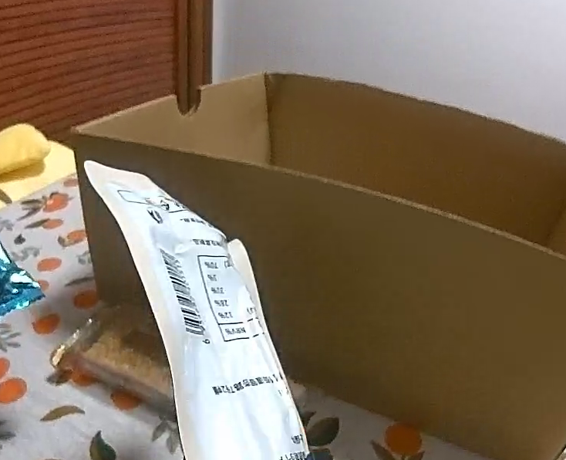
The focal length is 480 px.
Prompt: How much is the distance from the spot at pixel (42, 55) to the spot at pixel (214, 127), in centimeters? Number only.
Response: 72.4

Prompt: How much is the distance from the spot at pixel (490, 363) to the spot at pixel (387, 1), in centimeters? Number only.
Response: 203.1

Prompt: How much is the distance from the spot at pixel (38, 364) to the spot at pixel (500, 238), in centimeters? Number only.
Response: 25.6

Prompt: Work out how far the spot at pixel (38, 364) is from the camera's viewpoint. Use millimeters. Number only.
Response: 251

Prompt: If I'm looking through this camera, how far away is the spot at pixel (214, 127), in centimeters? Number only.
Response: 38.0

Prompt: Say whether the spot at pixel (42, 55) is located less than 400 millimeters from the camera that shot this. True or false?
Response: False.

